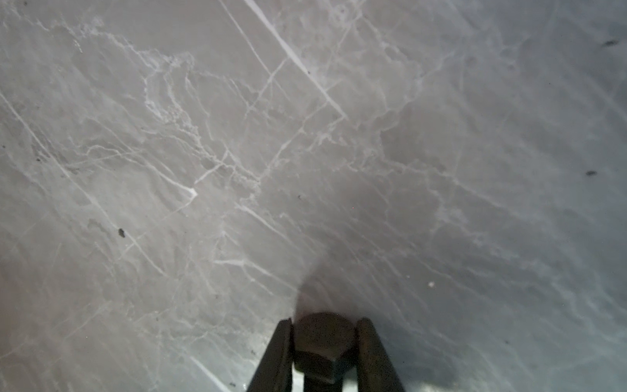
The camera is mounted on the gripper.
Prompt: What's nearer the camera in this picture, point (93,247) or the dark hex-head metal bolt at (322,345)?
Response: The nearer one is the dark hex-head metal bolt at (322,345).

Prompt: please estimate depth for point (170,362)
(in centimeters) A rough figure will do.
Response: Point (170,362) sits about 12 centimeters away.

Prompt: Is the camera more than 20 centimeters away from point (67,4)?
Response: nope

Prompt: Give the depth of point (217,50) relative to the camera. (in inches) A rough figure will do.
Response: The depth is 4 inches.

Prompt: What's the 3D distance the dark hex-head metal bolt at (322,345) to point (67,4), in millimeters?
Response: My estimate is 180 millimeters.

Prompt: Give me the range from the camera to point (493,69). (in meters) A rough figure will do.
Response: 0.08 meters from the camera.

